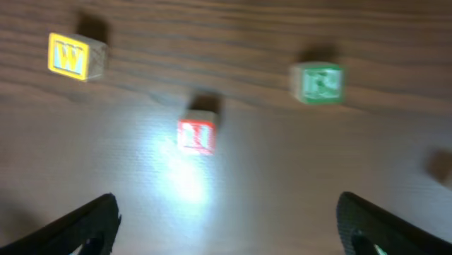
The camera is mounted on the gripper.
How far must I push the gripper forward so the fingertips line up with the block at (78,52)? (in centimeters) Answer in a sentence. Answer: The axial distance from the jaws to the block at (78,52) is 11.3 cm.
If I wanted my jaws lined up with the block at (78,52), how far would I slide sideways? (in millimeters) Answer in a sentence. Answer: Laterally, the block at (78,52) lies away from the gripper tips by 115 mm left.
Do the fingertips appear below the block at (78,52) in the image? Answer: Yes.
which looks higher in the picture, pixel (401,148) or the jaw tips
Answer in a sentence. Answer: Pixel (401,148) is higher in the picture.
